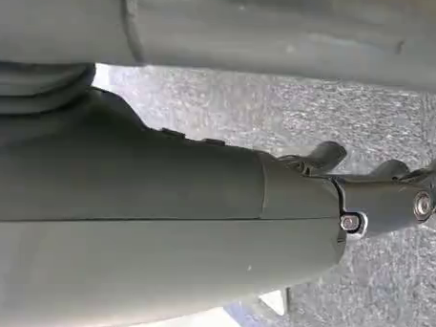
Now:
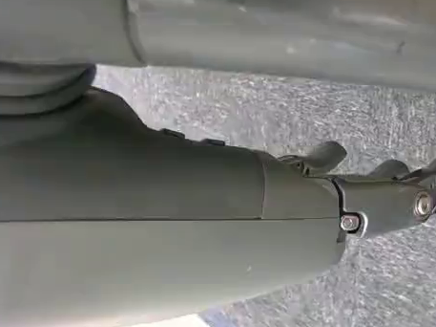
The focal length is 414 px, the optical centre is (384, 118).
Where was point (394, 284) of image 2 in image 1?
out of view
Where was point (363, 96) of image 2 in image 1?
[413, 119]
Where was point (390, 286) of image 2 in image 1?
out of view
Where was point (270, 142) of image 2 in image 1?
hidden
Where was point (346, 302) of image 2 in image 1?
out of view
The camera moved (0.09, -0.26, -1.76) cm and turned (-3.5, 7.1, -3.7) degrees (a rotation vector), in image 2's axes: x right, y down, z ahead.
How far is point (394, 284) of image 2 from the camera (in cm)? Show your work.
Match in image 1: out of view, so can't triangulate
Depth by eye ~ 92.0 cm
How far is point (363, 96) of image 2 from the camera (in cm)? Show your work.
Match in image 1: (413, 119)
Lens distortion: small
With the camera's turn undone = (413, 119) rotated by (3.5, -7.1, 3.7) degrees = (362, 94)
Parallax in y = 94 - 96 = -2 px, too small to triangulate
Depth by eye ~ 88.5 cm
